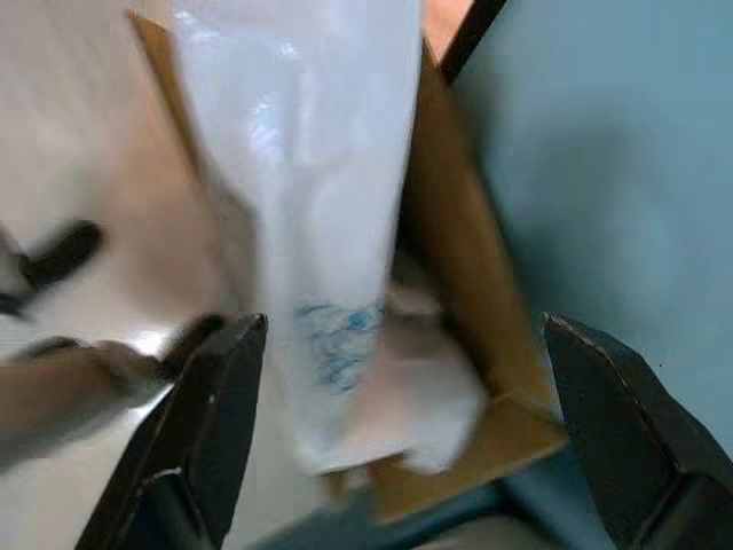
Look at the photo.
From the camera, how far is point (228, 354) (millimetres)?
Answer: 86 mm.
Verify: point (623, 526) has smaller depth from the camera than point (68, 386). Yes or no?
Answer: Yes.
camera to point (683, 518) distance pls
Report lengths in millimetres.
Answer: 68 mm.
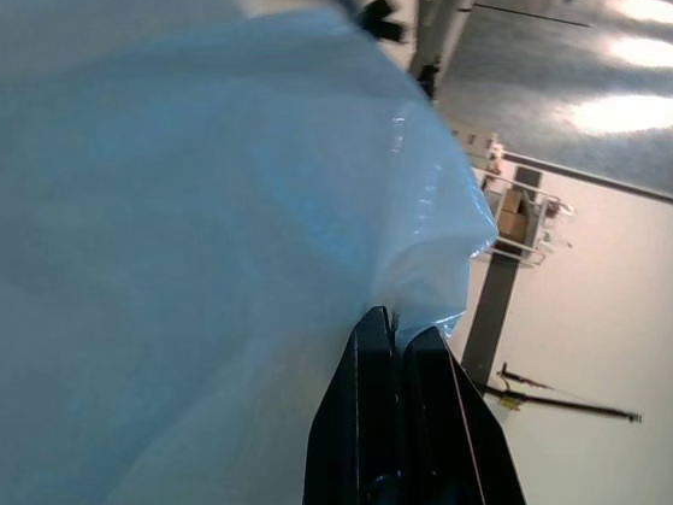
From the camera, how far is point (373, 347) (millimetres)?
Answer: 85 mm.
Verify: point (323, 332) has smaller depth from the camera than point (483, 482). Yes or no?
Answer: No.
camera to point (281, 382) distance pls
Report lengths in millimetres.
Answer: 103 mm.
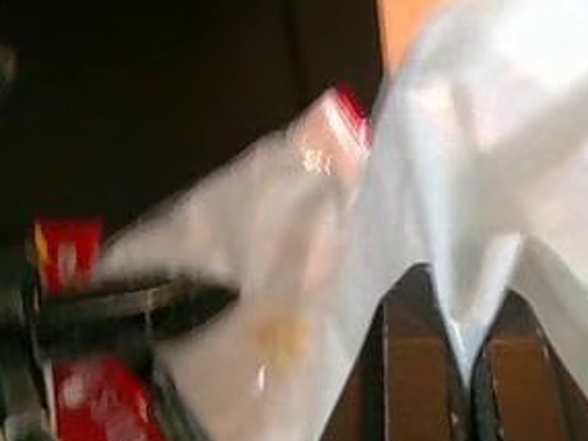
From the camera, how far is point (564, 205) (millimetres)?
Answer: 115 mm.
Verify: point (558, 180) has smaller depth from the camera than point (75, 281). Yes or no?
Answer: Yes.
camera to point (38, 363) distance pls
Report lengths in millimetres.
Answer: 263 mm.
